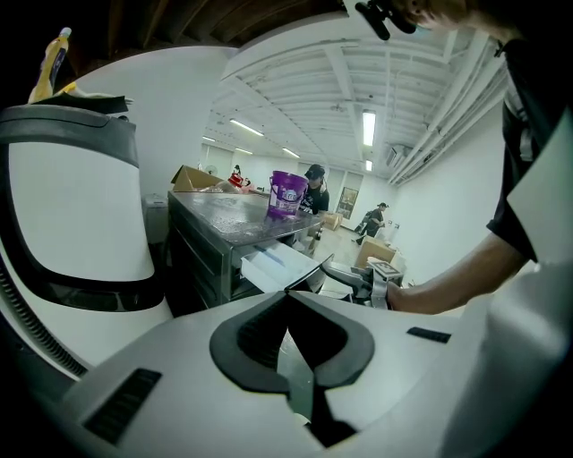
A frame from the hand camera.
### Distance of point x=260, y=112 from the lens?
2672 millimetres

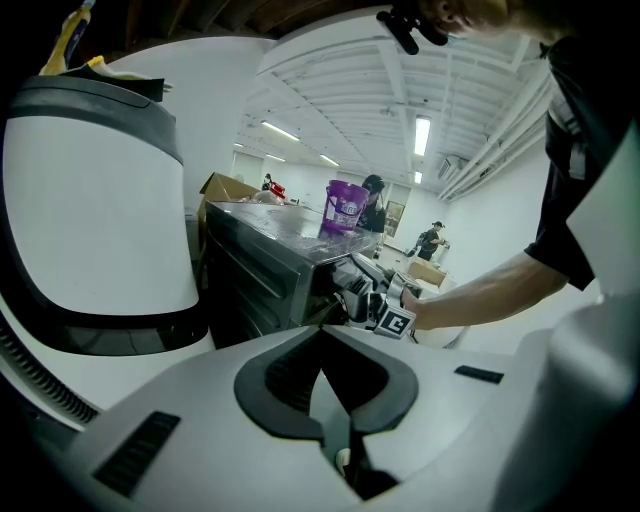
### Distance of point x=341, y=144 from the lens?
3708 millimetres

